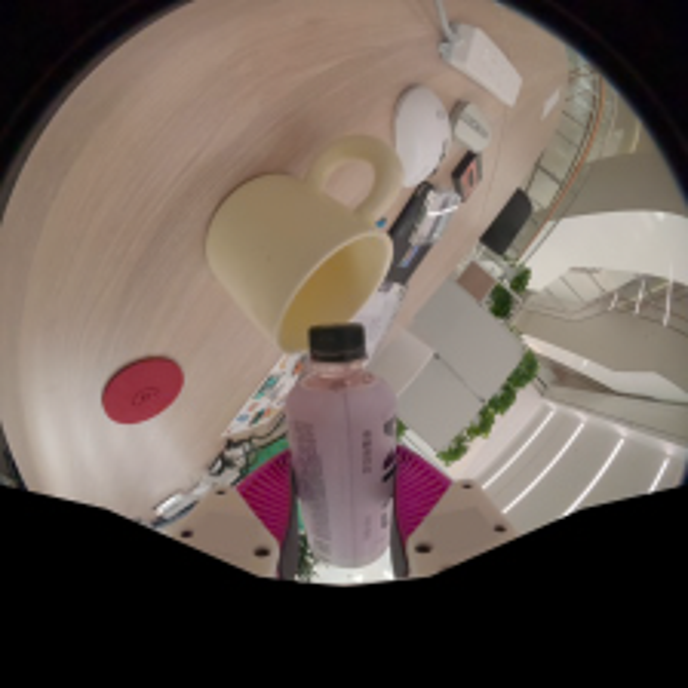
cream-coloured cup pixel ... (299, 256)
